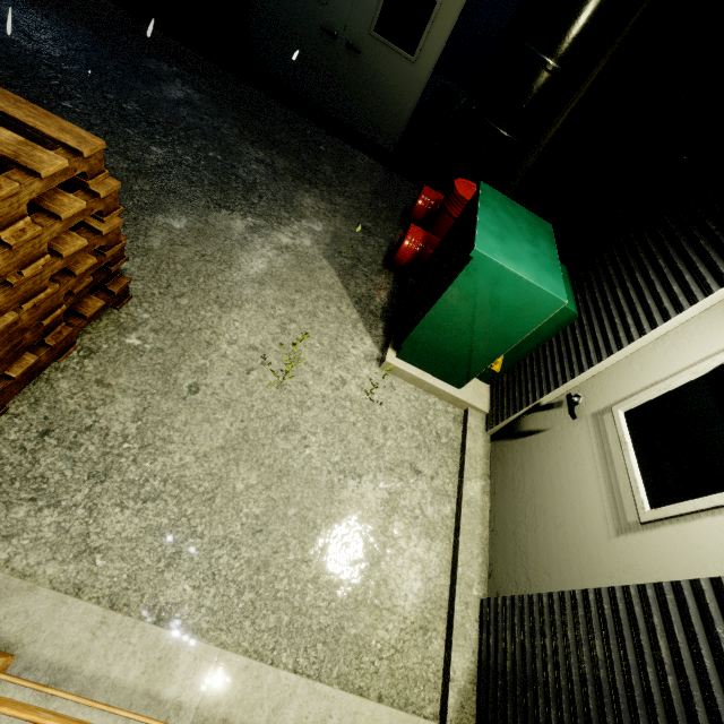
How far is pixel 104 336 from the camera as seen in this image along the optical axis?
9.19 feet

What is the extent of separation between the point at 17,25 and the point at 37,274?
505 centimetres

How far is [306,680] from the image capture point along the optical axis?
80.6 inches

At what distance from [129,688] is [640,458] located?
305cm

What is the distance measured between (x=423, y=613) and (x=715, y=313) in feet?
9.02

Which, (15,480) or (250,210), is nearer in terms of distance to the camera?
(15,480)

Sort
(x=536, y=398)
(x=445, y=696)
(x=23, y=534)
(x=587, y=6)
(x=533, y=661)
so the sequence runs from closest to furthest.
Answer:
(x=23, y=534) → (x=533, y=661) → (x=445, y=696) → (x=536, y=398) → (x=587, y=6)

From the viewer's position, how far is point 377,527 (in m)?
2.84

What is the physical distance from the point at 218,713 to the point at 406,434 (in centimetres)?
226

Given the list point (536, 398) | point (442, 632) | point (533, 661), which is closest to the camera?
point (533, 661)

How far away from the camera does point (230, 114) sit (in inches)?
211

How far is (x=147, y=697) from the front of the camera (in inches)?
69.7

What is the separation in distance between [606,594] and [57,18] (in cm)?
856

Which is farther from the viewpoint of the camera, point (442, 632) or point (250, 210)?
point (250, 210)

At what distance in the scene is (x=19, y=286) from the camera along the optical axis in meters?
1.96

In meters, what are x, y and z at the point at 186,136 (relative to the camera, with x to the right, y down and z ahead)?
(-2.25, -2.88, 4.62)

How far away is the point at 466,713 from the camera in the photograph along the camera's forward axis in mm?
2320

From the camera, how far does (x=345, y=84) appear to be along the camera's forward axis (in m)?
6.13

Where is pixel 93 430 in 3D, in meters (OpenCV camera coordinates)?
(-1.80, 0.46, 2.43)

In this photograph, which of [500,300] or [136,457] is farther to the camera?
[500,300]

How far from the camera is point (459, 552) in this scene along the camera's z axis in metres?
2.91

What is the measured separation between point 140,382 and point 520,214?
3.63 m

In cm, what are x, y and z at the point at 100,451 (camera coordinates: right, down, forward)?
(-172, 59, 237)
